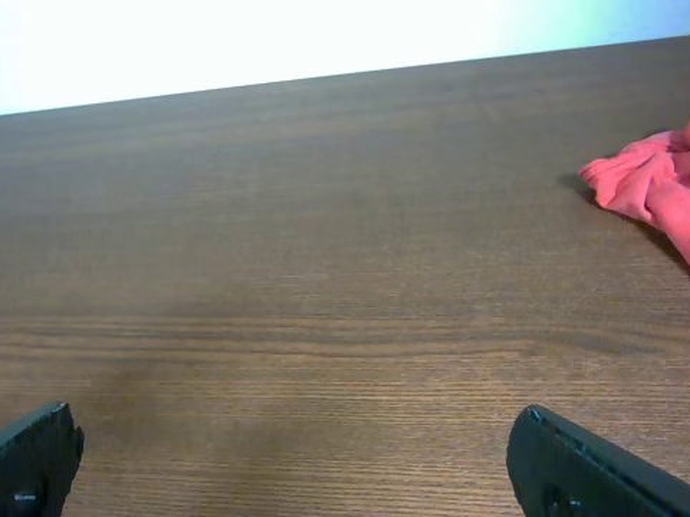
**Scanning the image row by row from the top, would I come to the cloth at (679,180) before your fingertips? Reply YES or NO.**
YES

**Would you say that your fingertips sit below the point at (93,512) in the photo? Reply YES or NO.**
NO

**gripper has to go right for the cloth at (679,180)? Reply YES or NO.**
YES

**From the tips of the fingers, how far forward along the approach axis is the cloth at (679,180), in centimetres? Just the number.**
24.0

